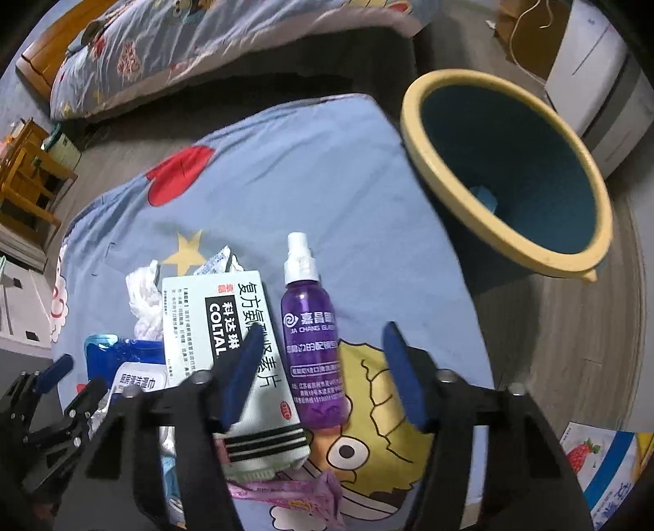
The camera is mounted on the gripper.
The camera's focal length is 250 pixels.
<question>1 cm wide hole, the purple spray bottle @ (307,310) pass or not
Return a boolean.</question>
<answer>false</answer>
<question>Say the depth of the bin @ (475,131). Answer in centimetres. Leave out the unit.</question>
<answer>26.9</answer>
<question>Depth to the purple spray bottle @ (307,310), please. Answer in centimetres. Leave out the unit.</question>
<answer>14.6</answer>
